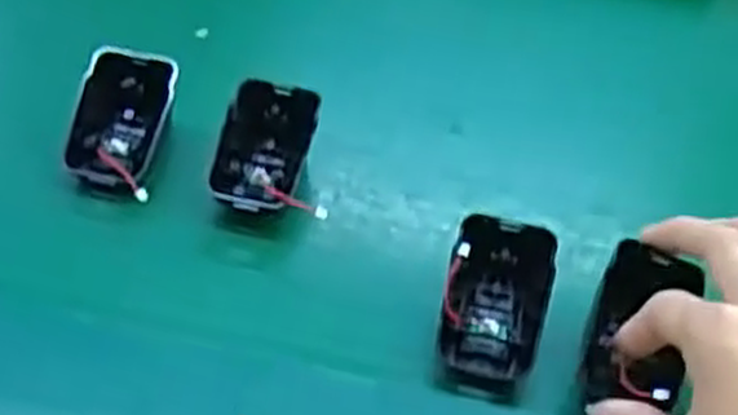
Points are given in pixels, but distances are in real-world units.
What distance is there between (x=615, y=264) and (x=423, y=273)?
9.1 cm

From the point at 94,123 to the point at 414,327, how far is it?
0.190m

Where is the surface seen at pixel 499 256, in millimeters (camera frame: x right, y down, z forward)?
(58, 22, 454)

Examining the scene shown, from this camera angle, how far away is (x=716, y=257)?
1.295 ft

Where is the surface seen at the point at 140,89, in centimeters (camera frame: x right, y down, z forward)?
(-11.6, -6.0, 51.9)

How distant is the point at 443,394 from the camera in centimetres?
43.6

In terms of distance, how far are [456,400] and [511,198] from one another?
128 millimetres

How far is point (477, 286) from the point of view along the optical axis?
46.1cm

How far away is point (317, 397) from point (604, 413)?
0.119 metres

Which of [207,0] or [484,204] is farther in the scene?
[207,0]

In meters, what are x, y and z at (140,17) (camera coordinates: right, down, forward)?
(-0.199, -0.165, 0.889)

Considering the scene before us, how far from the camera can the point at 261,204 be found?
48.8 cm

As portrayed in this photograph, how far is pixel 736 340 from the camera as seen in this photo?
0.355 meters

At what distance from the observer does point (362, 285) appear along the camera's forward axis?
0.483 meters

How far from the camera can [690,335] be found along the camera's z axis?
0.370 metres

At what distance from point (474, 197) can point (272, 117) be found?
0.363 ft

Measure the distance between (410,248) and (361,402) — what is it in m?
0.092

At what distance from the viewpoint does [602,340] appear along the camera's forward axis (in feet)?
1.451

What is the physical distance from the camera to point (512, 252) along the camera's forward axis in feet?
1.490
